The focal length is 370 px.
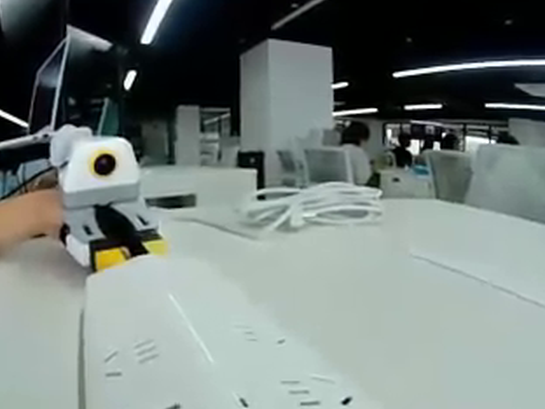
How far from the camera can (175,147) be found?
5712 mm

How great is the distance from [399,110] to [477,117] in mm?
1296

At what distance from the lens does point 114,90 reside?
66.77 inches

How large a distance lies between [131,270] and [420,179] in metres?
2.911

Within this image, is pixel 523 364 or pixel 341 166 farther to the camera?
pixel 341 166

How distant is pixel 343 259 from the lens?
368 millimetres

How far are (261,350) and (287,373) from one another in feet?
0.061

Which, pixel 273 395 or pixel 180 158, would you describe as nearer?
pixel 273 395

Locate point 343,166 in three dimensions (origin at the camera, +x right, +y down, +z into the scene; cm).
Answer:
(53.9, -29.9, 280.0)

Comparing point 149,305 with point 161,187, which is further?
point 161,187

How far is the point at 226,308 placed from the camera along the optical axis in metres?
0.171

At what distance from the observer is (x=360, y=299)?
0.263 m

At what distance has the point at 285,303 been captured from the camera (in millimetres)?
256

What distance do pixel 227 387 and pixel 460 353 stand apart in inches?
5.75

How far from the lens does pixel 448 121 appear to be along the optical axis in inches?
211.57

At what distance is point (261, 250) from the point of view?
0.406 meters

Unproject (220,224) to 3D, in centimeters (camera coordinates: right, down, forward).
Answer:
(-7.6, 2.9, 54.2)

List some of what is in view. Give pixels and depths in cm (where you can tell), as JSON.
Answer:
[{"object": "coiled white cable", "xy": [304, 207]}, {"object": "power strip", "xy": [201, 390], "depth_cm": 10.4}]
